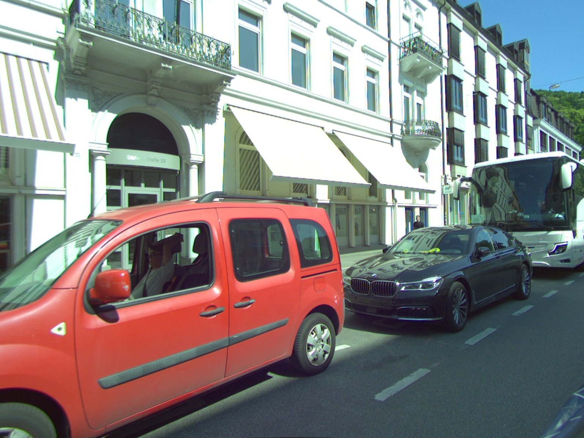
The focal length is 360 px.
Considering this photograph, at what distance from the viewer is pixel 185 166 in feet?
35.9

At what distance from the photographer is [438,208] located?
21292 millimetres

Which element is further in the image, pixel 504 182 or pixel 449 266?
pixel 504 182

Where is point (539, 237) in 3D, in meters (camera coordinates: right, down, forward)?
(6.55, 0.46, 9.54)

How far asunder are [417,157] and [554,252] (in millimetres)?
11080

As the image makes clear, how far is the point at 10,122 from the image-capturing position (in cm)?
615

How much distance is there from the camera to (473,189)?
1114 cm

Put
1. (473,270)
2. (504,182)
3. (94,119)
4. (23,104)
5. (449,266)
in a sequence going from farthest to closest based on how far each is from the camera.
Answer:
(504,182)
(94,119)
(23,104)
(473,270)
(449,266)

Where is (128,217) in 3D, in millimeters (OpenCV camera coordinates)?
(-1205, -9, 2682)

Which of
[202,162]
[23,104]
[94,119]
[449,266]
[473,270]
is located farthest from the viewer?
[202,162]

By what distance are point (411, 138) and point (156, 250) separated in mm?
17062

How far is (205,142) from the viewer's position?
1093cm

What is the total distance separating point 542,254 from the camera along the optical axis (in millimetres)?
9535

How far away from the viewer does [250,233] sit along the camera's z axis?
5.20 metres

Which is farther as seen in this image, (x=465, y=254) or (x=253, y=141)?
(x=253, y=141)

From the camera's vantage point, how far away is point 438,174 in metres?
21.5

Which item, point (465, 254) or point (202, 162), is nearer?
point (465, 254)

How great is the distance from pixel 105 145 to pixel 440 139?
639 inches

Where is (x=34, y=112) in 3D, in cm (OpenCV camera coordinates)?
(-471, -189, 665)

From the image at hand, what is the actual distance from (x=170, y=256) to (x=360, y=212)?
14.1 metres

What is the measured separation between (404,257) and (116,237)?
4426 millimetres

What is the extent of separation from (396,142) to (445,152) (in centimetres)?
564

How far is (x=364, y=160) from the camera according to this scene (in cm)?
1404
